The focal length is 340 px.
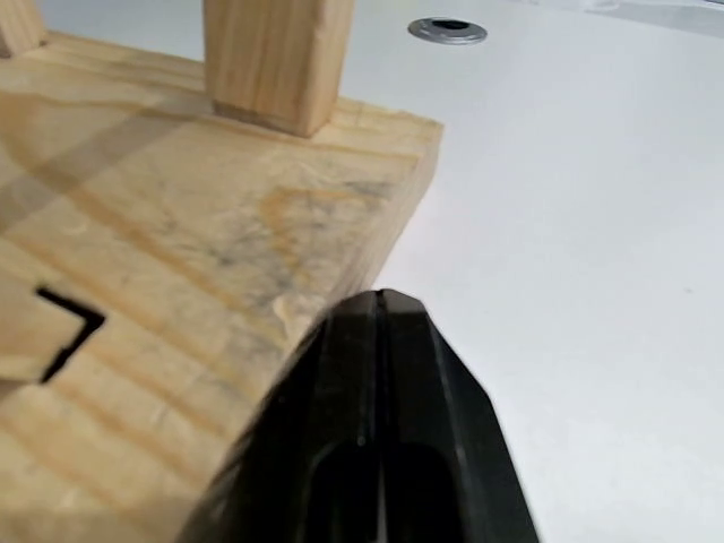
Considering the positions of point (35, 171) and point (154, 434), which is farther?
point (35, 171)

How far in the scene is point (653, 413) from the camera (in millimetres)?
90

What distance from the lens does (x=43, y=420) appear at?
2.58 inches

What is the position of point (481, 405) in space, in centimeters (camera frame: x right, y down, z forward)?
(2.1, 2.2, 6.4)

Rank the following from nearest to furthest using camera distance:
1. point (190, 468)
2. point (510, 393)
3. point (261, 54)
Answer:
point (190, 468), point (510, 393), point (261, 54)

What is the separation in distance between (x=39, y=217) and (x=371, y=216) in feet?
0.301

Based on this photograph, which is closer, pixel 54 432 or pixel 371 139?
pixel 54 432

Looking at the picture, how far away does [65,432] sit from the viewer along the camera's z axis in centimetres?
6.5

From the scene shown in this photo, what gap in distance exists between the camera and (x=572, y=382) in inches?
3.67

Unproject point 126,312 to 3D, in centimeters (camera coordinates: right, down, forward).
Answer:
(-5.5, 0.5, 7.8)

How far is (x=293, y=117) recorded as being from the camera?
12.5 cm

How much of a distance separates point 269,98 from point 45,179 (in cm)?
7.5

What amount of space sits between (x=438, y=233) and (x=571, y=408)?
67 mm

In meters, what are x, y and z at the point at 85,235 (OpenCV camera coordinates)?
(-0.074, -0.014, 0.091)

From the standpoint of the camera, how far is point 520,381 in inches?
3.63

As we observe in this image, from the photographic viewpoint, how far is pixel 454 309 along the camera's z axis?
0.103 m

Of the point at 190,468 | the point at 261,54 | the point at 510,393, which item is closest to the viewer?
the point at 190,468

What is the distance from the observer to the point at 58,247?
0.088 meters

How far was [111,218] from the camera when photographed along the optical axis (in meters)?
0.095

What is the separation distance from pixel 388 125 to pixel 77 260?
0.369 ft

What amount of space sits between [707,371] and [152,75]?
0.235 m

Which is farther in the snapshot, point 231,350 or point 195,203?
point 195,203

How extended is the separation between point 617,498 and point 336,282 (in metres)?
0.081
